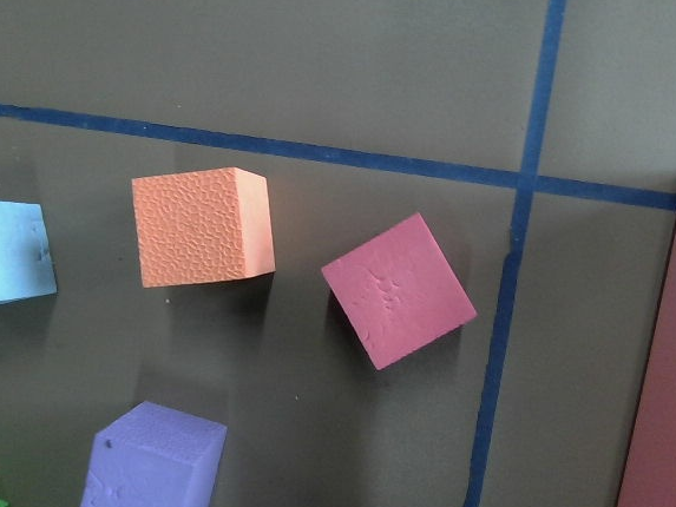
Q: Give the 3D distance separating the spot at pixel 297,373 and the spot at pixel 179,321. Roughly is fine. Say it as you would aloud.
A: nine centimetres
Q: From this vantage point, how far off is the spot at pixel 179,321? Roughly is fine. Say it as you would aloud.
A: thirty-six centimetres
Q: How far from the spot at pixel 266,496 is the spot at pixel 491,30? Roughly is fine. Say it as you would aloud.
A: thirty-three centimetres
